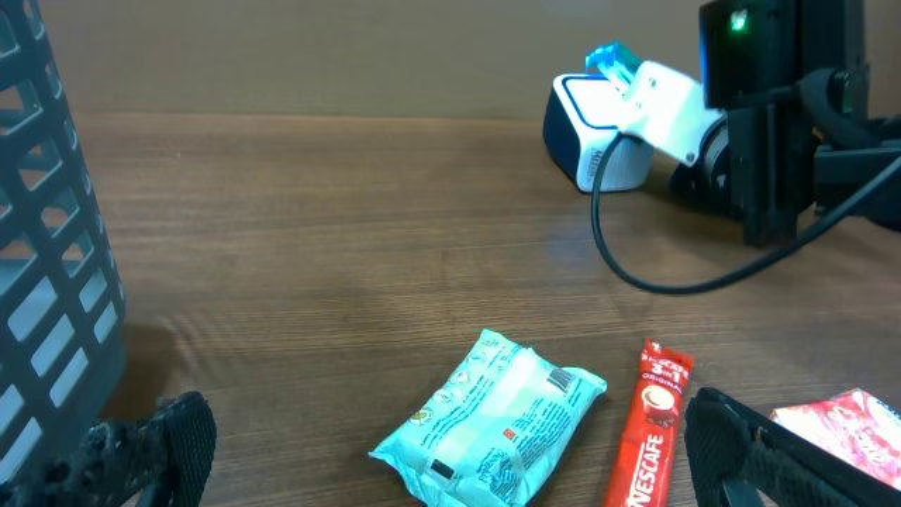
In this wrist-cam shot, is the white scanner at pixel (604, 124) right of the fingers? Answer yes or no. yes
